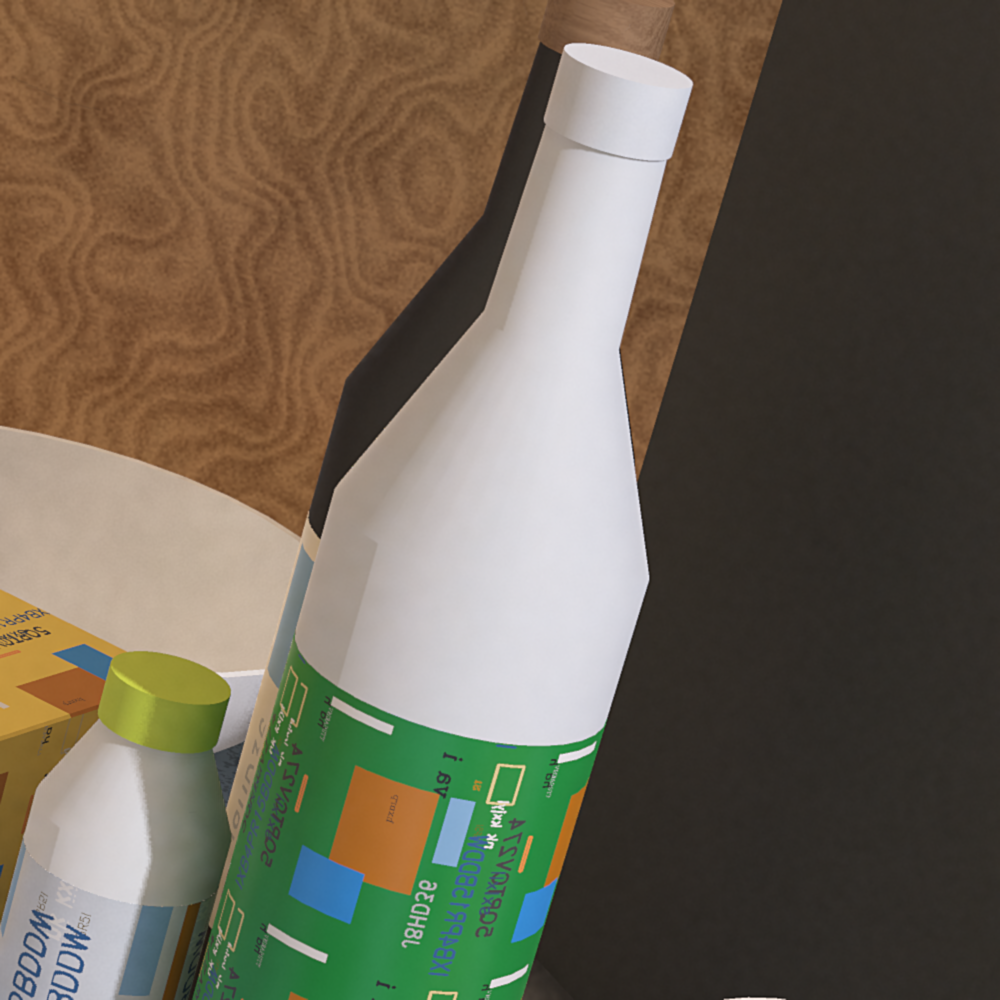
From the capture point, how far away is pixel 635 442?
64.33 inches

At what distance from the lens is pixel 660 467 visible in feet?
3.95

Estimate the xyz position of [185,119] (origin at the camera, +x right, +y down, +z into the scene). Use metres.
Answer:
(-0.119, -0.144, 1.617)

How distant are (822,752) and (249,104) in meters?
0.56

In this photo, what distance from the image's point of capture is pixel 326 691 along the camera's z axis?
3.211 ft

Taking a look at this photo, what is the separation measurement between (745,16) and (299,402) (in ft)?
0.75

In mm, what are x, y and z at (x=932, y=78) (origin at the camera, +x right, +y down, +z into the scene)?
(112, -109, 1108)

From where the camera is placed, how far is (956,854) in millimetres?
1071

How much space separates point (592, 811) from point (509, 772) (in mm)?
248

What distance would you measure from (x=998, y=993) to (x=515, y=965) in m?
0.13

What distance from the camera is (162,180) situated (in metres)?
1.62

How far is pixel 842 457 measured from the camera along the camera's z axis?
1.13 meters

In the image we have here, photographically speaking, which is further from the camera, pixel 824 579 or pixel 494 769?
pixel 824 579

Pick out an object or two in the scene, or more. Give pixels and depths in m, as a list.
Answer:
- bottle (124, 844): 1.020 m

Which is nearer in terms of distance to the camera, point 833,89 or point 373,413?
point 373,413

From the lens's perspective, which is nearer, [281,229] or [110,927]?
[110,927]

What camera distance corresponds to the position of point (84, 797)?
102.4 cm

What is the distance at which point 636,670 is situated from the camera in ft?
3.96
